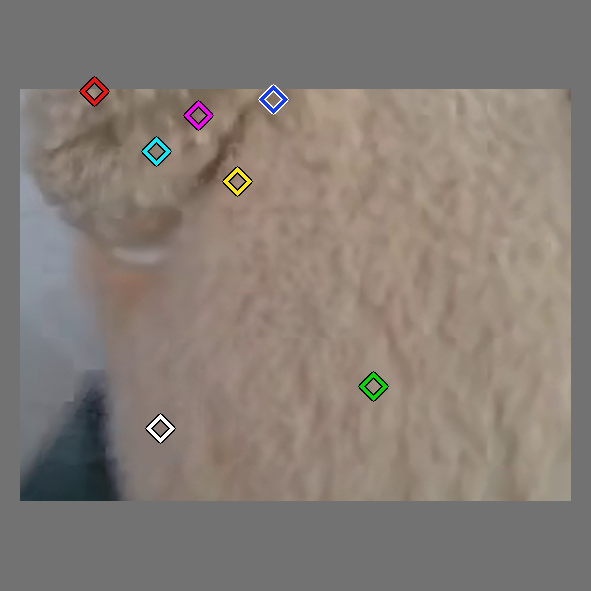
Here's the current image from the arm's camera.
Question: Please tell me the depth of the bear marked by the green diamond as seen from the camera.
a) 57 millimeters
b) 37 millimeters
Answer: a

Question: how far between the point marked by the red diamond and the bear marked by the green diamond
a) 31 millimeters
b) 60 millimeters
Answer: a

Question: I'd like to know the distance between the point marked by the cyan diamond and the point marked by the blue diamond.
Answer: 10 millimeters

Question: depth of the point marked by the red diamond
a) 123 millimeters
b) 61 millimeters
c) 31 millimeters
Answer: b

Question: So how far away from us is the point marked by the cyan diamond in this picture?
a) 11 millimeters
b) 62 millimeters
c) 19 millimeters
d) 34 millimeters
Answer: b

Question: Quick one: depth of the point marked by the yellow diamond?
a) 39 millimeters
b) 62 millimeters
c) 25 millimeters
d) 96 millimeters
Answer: b

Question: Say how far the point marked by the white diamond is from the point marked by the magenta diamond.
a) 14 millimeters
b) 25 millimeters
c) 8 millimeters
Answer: b

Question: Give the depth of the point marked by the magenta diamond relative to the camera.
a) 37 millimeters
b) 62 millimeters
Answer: b

